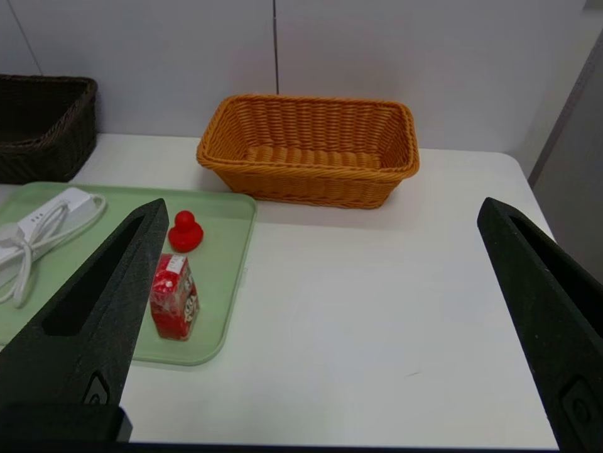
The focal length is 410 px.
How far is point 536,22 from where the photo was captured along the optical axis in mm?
548

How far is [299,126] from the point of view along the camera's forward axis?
2.180ft

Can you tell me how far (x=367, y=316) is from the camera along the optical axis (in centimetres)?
45.4

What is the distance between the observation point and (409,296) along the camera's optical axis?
0.475 m

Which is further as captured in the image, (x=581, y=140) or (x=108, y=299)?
(x=581, y=140)

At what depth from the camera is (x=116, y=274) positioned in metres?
0.086

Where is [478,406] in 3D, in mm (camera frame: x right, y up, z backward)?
(164, -168, -382)

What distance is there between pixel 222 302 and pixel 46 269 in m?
0.234

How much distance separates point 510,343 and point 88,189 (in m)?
0.596

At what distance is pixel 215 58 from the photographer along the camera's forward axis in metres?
0.623

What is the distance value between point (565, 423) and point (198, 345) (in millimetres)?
392

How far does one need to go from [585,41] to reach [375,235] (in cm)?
38.7

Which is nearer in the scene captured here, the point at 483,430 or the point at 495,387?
the point at 483,430

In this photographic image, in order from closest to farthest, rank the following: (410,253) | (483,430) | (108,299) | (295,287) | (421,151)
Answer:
(108,299), (483,430), (295,287), (410,253), (421,151)

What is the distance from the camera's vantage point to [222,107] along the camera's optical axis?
2.045 ft

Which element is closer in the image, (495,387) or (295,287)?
(495,387)

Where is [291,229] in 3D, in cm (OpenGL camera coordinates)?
(-1.5, -0.4, -55.3)

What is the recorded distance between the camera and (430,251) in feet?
1.721

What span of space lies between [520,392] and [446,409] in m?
0.076

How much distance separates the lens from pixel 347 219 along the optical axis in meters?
0.568

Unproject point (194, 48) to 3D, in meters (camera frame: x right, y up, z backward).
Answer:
(-0.164, 0.270, -0.614)

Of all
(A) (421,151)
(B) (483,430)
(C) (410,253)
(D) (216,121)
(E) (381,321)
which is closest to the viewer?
(B) (483,430)

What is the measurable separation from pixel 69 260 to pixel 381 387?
405 millimetres
